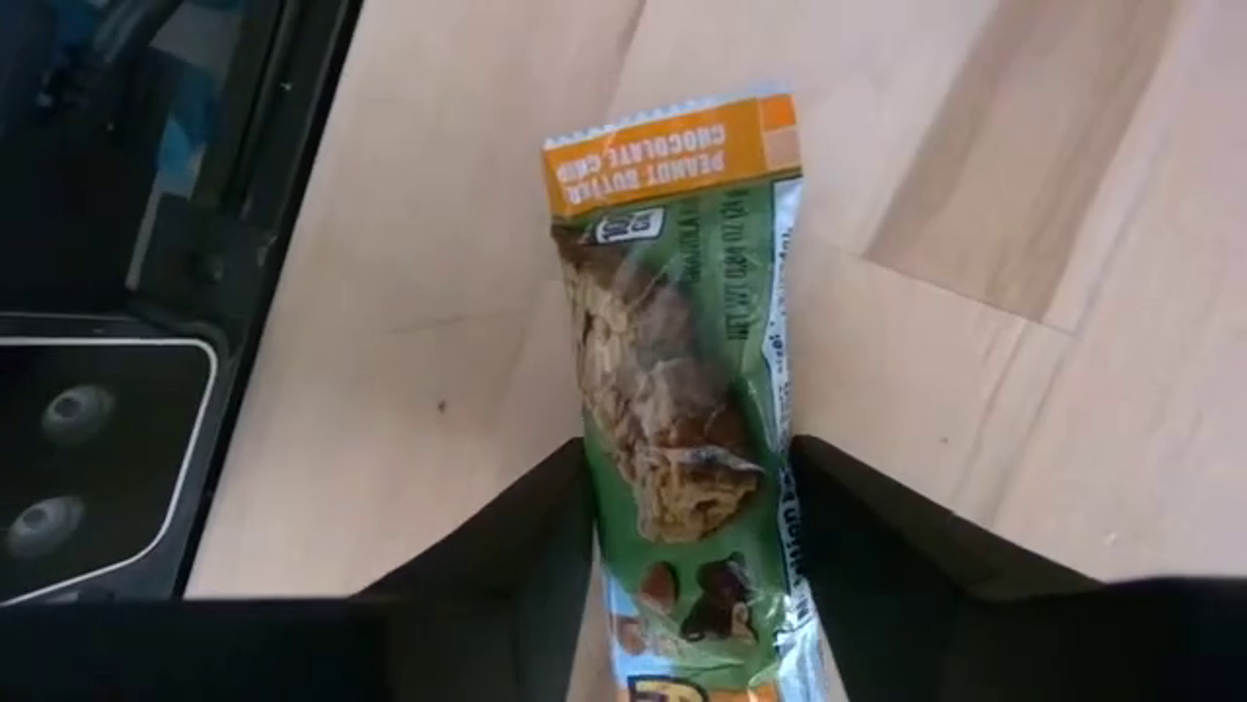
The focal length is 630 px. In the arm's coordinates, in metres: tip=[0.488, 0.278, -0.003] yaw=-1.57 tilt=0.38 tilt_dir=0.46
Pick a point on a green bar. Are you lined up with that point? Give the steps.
Green bar: at (680, 390)
Where the gripper would land: (696, 460)
Offset right in the image ≈ 0.000 m
Offset up in the image ≈ 0.013 m
Image right, in the arm's axes = (cos(yaw), sin(yaw)) = (cos(-1.57), sin(-1.57)) = (0.001, -1.000)
Image up, in the arm's axes = (-sin(yaw), cos(yaw)) = (1.000, 0.001)
Move = offset right × image right + offset up × image up = 0.000 × (0.001, -1.000) + 0.013 × (1.000, 0.001) = (0.013, 0.000) m
Goal = tip + move = (0.488, 0.278) + (0.013, 0.000) = (0.501, 0.278) m
Length of the move = √(0.013² + 0.000²) = 0.013 m
Lined up (within 0.02 m)? 0.013 < 0.02, so yes
